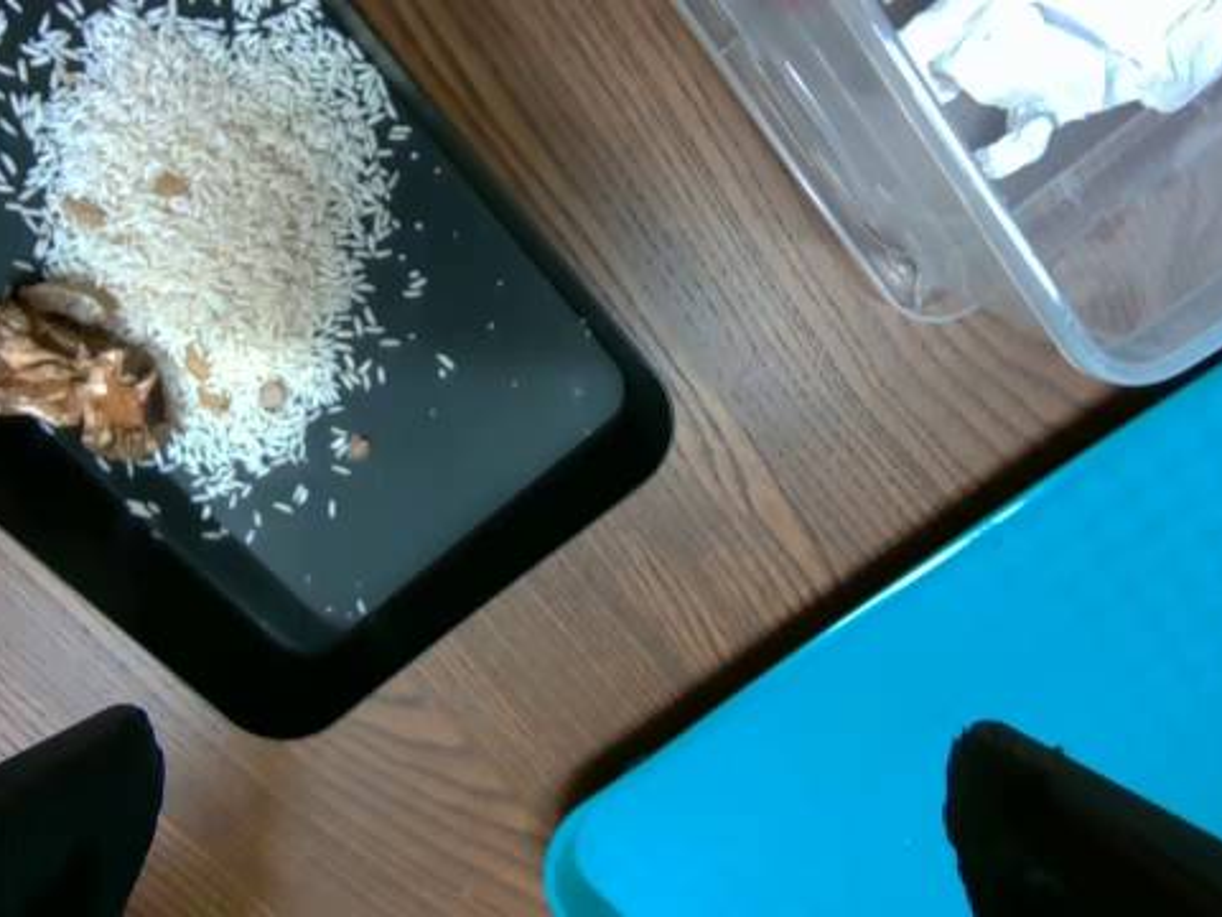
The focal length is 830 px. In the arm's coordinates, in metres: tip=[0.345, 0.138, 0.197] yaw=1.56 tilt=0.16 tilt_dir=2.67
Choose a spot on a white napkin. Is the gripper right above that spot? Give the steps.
White napkin: at (1050, 59)
Spot straight below the gripper: (516, 378)
Error right in the image ≈ 0.147 m
Error up in the image ≈ 0.100 m
Image right, in the arm's axes = (cos(yaw), sin(yaw)) = (cos(1.56), sin(1.56)) = (0.011, 1.000)
Image up, in the arm's axes = (-sin(yaw), cos(yaw)) = (-1.000, 0.011)
Move = error right × image right + error up × image up = 0.147 × (0.011, 1.000) + 0.100 × (-1.000, 0.011) = (-0.098, 0.148) m
New position = tip + move = (0.345, 0.138) + (-0.098, 0.148) = (0.247, 0.286) m
Length of the move = √((-0.098)² + 0.148²) = 0.178 m
Lined up (within 0.02 m)? 0.178 ≥ 0.02, so no
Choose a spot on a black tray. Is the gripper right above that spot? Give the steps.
Black tray: at (518, 444)
Spot straight below the gripper: (516, 378)
Error right in the image ≈ 0.000 m
Error up in the image ≈ -0.024 m
Image right, in the arm's axes = (cos(yaw), sin(yaw)) = (cos(1.56), sin(1.56)) = (0.011, 1.000)
Image up, in the arm's axes = (-sin(yaw), cos(yaw)) = (-1.000, 0.011)
Move = error right × image right + error up × image up = 0.000 × (0.011, 1.000) + (-0.024) × (-1.000, 0.011) = (0.024, 0.000) m
New position = tip + move = (0.345, 0.138) + (0.024, 0.000) = (0.369, 0.138) m
Length of the move = √(0.024² + 0.000²) = 0.024 m
Lined up (within 0.02 m)? 0.024 ≥ 0.02, so no
